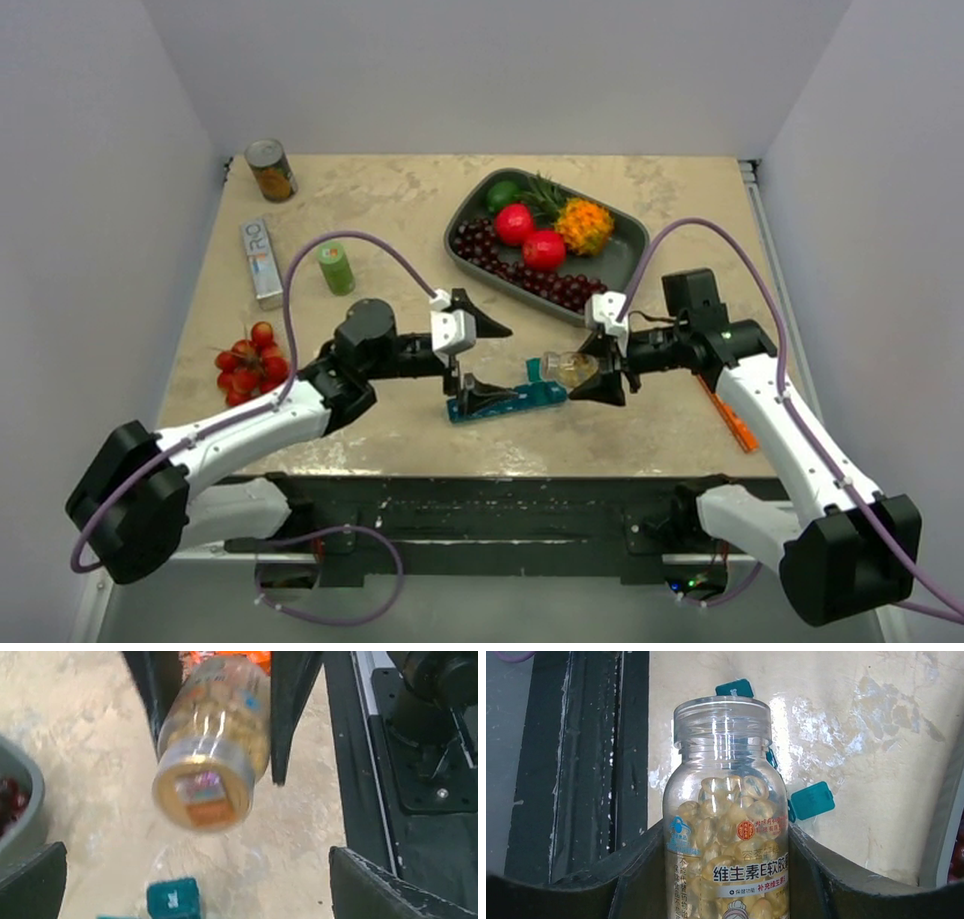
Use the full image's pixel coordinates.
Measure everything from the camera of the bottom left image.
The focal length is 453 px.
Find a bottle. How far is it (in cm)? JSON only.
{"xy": [208, 754], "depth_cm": 16.9}
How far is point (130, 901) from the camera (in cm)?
37.2
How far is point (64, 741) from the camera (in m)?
0.491
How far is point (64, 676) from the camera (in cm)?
56.3
